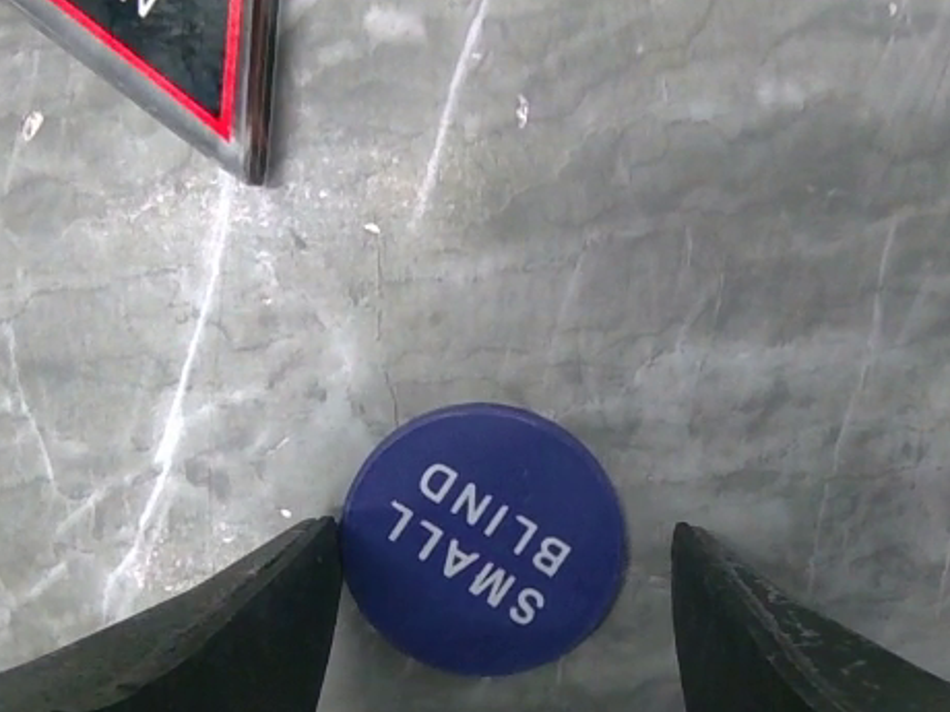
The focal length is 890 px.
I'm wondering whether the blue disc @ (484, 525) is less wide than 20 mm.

no

